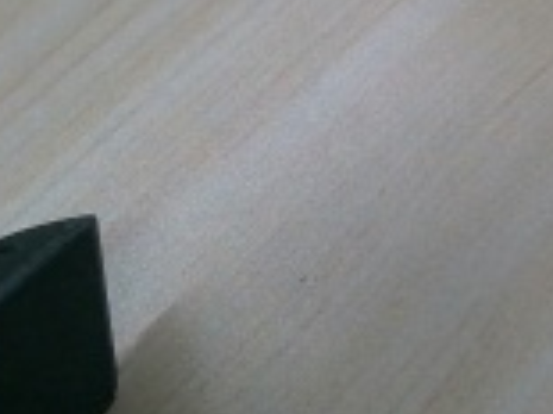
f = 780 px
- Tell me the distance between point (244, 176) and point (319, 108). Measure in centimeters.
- About 1.5 centimeters apart.
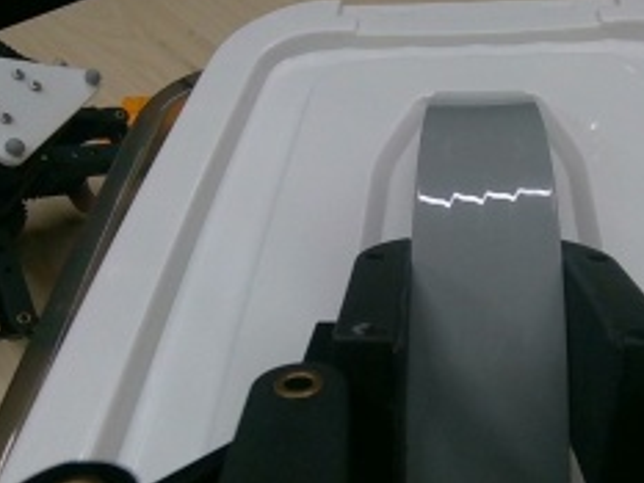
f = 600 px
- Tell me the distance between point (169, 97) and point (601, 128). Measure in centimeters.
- About 15.4 centimeters apart.
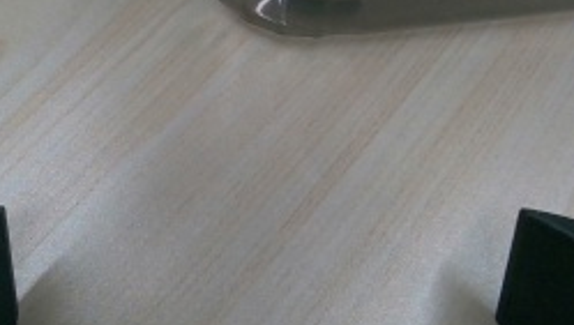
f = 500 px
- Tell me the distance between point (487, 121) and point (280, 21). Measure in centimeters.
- About 5.6 centimeters apart.
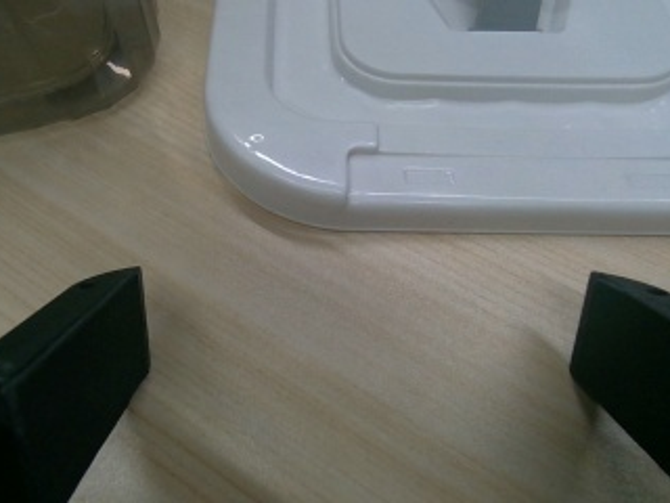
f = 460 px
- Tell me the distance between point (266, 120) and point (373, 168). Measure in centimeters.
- About 2.9 centimeters apart.
